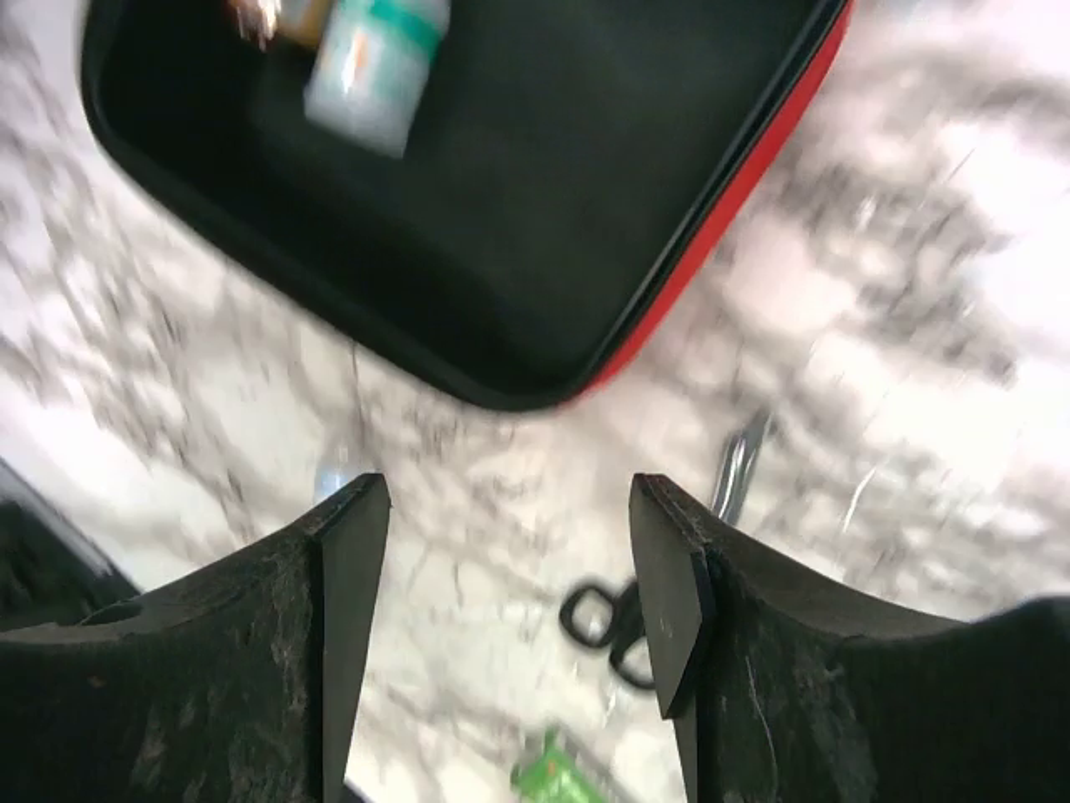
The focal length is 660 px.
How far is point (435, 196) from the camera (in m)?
0.312
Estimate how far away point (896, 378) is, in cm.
27.5
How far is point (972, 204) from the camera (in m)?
0.260
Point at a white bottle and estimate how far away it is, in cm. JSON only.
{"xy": [380, 42], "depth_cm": 26.5}
